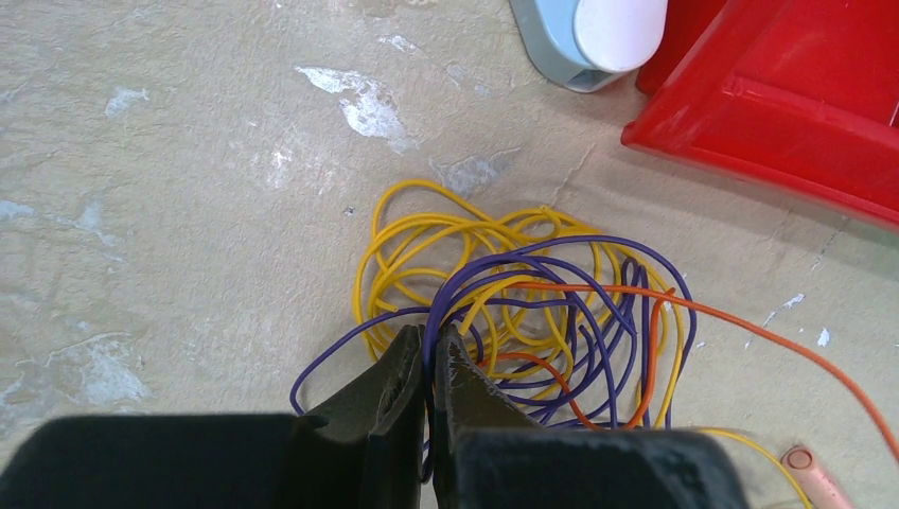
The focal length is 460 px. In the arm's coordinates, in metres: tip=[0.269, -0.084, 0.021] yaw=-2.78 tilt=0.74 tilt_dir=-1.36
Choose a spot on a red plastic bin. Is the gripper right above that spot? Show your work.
Red plastic bin: pixel (772, 108)
Spot straight below the gripper: (429, 327)
Error right in the picture ≈ 0.084 m
Error up in the picture ≈ 0.067 m
Picture right, in the arm's axes = (cos(yaw), sin(yaw)) = (cos(-2.78), sin(-2.78)) = (-0.935, -0.354)
Picture up, in the arm's axes = (-sin(yaw), cos(yaw)) = (0.354, -0.935)
Move = error right × picture right + error up × picture up = 0.084 × (-0.935, -0.354) + 0.067 × (0.354, -0.935) = (-0.055, -0.092) m
New position = tip + move = (0.269, -0.084) + (-0.055, -0.092) = (0.214, -0.176) m
Distance to move = √((-0.055)² + (-0.092)²) = 0.107 m
Lined up (within 0.02 m)? 0.107 ≥ 0.02, so no
